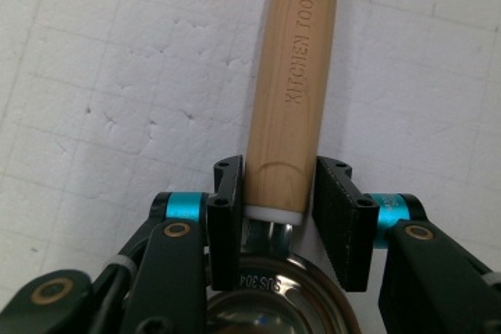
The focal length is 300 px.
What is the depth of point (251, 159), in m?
0.08
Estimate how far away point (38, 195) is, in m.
0.11
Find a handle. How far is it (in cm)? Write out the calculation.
Location: (292, 89)
Opposite edges: (254, 104), (322, 113)
Apparent size = sqrt((322 - 254)**2 + (113 - 104)**2) = 69 px
True size ~ 1.9 cm
Depth = focal length * true size / apparent size = 300 * 1.9 / 69 = 8.3 cm
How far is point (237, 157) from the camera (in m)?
0.09
